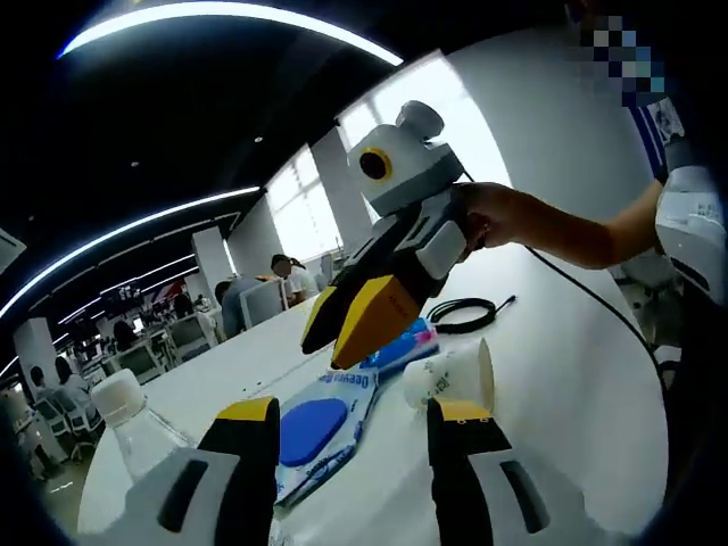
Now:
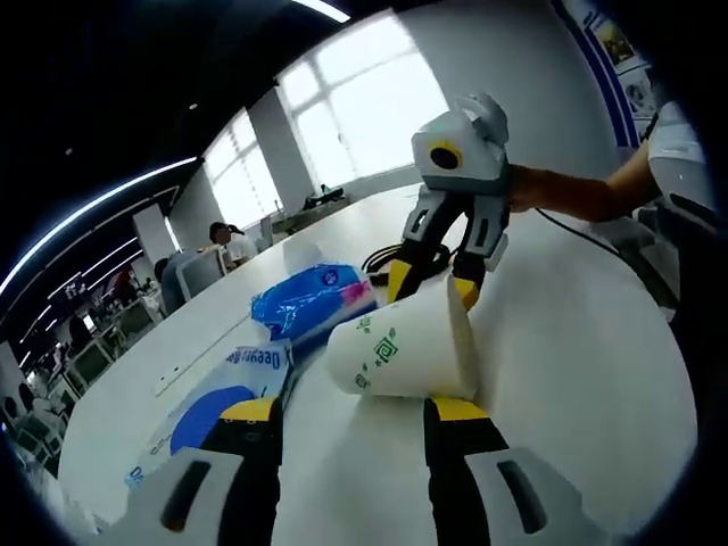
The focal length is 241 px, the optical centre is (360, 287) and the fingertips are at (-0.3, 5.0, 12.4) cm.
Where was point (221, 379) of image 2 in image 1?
[316, 392]
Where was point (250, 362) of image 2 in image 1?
[342, 382]
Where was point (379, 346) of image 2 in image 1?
[438, 382]
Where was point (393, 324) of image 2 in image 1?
[448, 368]
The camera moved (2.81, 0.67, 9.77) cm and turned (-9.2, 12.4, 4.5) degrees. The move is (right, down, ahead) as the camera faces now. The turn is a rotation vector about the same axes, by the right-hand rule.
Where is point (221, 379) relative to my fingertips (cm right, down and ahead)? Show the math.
Match in image 1: (316, 392)
Lens distortion: too large to triangulate
Depth by eye ≈ 21.1 cm
Right of the camera ≈ -14.7 cm
Down from the camera ≈ 9.7 cm
From the fingertips = (right, down, depth) − fingertips = (-14.7, 9.7, 21.1) − (-0.3, 5.0, 12.4) = (-14.4, 4.7, 8.7) cm
Would closing now pinch that exact spot? no
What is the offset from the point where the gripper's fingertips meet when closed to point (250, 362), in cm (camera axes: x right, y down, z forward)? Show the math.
Match in image 1: (342, 382)
Lens distortion: too large to triangulate
Depth by eye ≈ 21.9 cm
Right of the camera ≈ -11.1 cm
Down from the camera ≈ 7.6 cm
From the fingertips = (right, down, depth) − fingertips = (-11.1, 7.6, 21.9) − (-0.3, 5.0, 12.4) = (-10.8, 2.6, 9.5) cm
Would closing now pinch that exact spot? no
